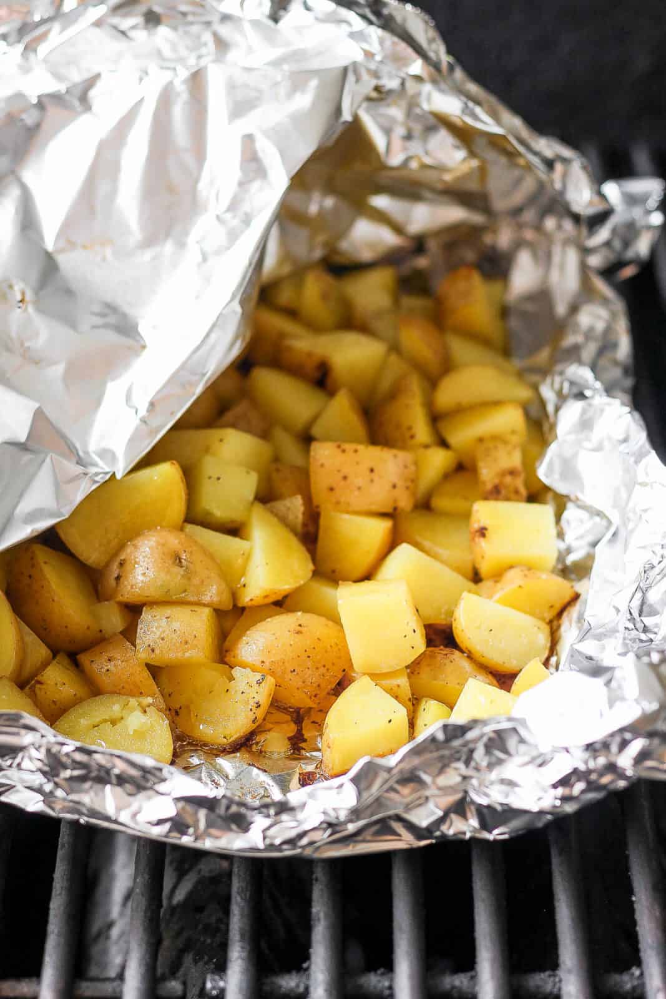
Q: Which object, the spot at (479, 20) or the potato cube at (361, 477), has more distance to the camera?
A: spot at (479, 20)
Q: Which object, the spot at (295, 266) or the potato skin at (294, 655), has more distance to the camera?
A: spot at (295, 266)
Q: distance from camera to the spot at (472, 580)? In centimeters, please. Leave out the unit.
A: 40.8
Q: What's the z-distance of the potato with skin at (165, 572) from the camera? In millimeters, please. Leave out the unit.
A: 372
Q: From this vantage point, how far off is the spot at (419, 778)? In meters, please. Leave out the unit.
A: 0.330
